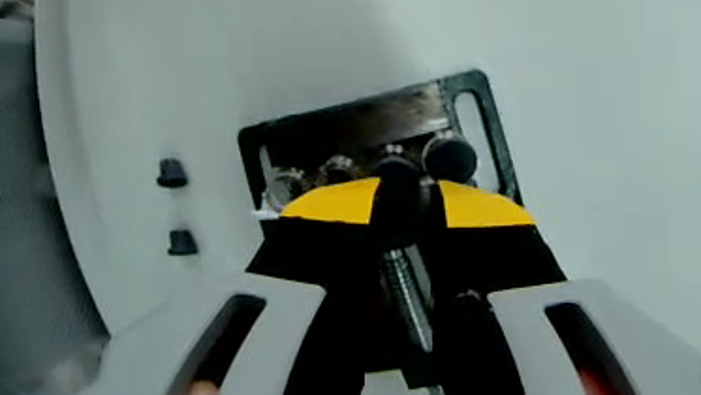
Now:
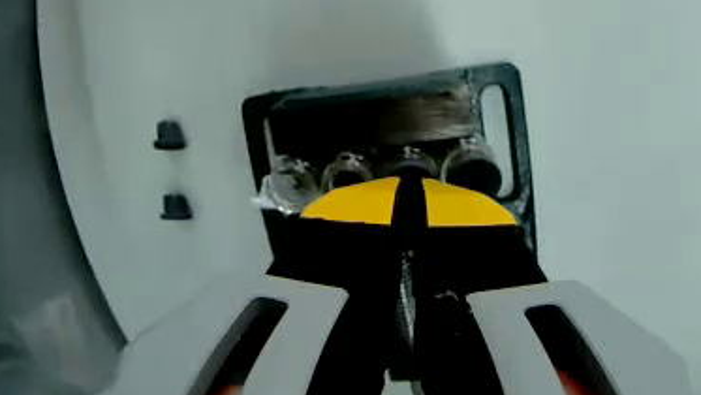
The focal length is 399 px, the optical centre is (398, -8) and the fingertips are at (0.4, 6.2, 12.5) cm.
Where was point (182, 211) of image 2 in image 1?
[188, 246]
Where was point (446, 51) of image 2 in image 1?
[417, 64]
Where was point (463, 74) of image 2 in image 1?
[435, 82]
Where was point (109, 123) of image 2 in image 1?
[110, 168]
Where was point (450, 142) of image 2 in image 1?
[427, 136]
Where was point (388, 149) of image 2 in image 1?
[371, 150]
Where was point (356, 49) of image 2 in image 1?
[335, 73]
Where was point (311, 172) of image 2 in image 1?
[302, 179]
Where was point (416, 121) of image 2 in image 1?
[396, 121]
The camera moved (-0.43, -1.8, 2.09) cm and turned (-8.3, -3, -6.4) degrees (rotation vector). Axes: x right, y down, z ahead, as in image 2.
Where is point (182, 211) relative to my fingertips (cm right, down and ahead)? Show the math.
Same point in image 1: (188, 246)
Lens distortion: too large to triangulate
Depth by eye ≈ 17.5 cm
Right of the camera ≈ -12.1 cm
Down from the camera ≈ 12.3 cm
From the fingertips = (right, down, depth) - fingertips = (-12.1, 12.3, 17.5) - (0.4, 6.2, 12.5) = (-12.5, 6.1, 5.0) cm
Between the fingers? no
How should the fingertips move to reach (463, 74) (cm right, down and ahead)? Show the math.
Same point in image 1: (435, 82)
Lens distortion: small
Without the rotation = (435, 82) rotated by (8.3, 3, 6.4) degrees = (448, 28)
Disparity in y = 28 - 74 = -46 px
Pixels from centre = 28 - (-8) = 36 px
Depth = (focal length · move down - pixels from centre · move ahead) / disparity = (399 · (-1.8) - 36 · 2.09) / (-46) = (-718.2 - 75.24) / (-46) = -793.44 / (-46) = 17.2 cm
Right of the camera = (x - centre x) · depth / focal length = (463 - 398) · 17.2 / 399 = 2.8 cm
Down from the camera = (y - centre y) · depth / focal length = (74 - (-8)) · 17.2 / 399 = 3.5 cm
From the fingertips = (right, down, depth) - fingertips = (2.8, 3.5, 17.2) - (0.4, 6.2, 12.5) = (2.4, -2.7, 4.7) cm
Between the fingers? no
